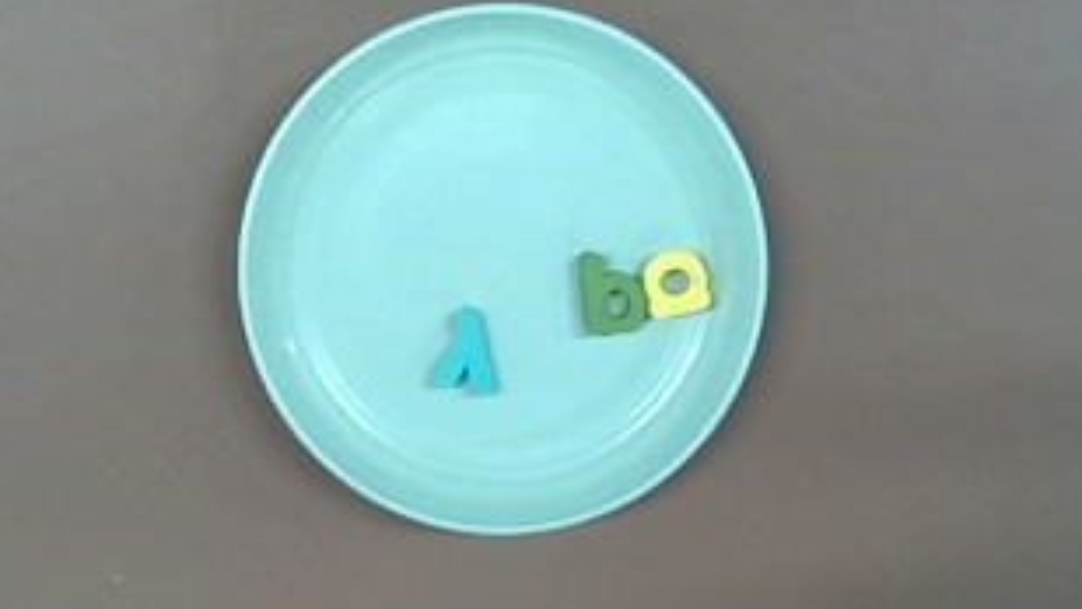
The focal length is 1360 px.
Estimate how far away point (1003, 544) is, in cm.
55.8
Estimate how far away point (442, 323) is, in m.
0.531
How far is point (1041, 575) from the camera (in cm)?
56.2
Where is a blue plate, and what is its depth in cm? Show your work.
Position in the image: (484, 145)
Opposite edges: (502, 5), (502, 533)
Size in pixels = 533 - 5 = 528 px
Real size ≈ 19.8 cm
Depth = focal length · real size / size in pixels = 1360 · 19.8 / 528 = 51.0 cm
